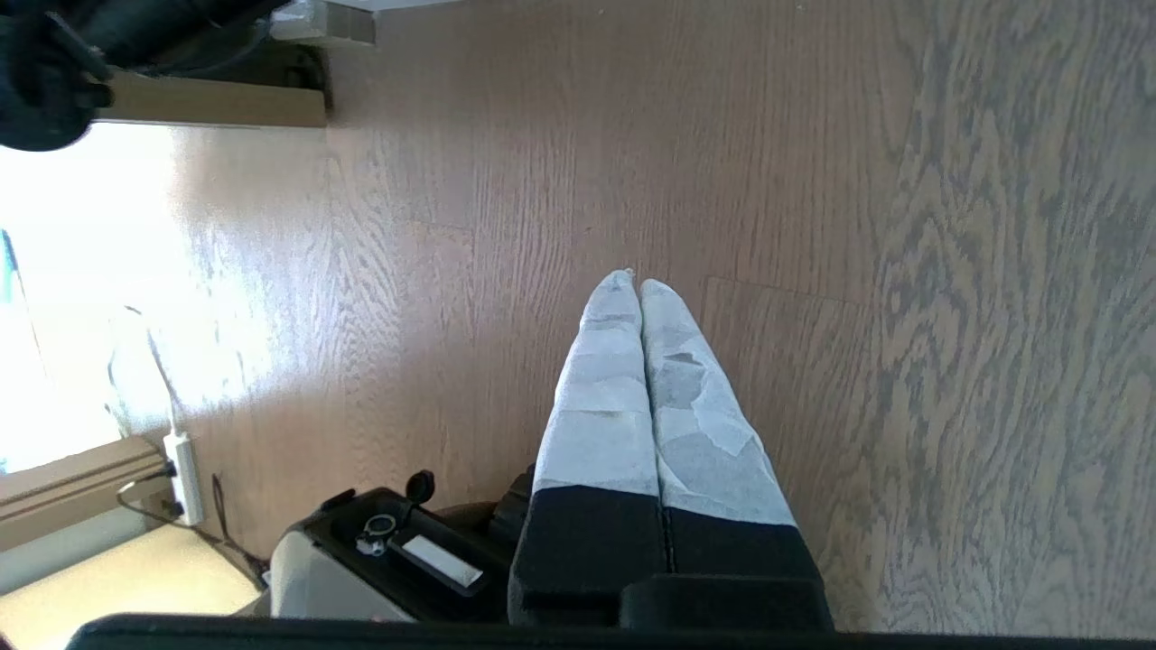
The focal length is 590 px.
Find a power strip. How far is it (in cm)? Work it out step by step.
Pixel: (178, 445)
Edge pixels: (175, 432), (192, 525)
Size in pixels = √((192 - 175)² + (525 - 432)²) = 95 px
Actual size ≈ 21.2 cm
Depth = focal length · actual size / size in pixels = 590 · 21.2 / 95 = 131.7 cm
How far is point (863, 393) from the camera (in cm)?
41.9
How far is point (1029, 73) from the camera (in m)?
0.326
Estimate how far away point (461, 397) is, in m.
0.683
